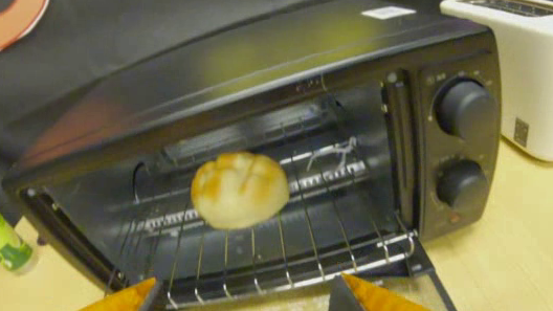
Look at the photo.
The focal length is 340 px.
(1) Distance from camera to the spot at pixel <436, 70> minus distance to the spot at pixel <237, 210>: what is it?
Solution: -6.6 centimetres
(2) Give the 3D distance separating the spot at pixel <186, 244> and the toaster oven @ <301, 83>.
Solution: 20.1 centimetres
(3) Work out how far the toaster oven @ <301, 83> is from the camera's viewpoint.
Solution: 15.3 centimetres
